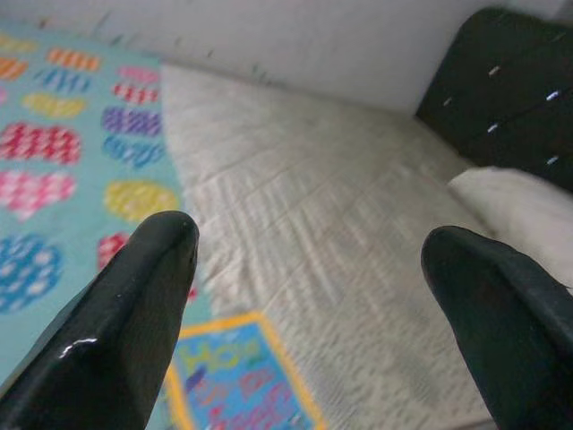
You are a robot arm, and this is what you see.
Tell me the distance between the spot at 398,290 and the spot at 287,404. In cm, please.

Roughly 33.3 cm

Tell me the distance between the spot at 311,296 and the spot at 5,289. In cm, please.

Roughly 41.7 cm

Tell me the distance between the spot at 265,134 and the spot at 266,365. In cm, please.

Roughly 74.0 cm

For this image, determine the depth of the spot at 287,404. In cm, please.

Roughly 44.7 cm

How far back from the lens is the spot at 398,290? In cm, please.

Roughly 69.3 cm

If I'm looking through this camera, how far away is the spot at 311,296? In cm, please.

Roughly 61.0 cm

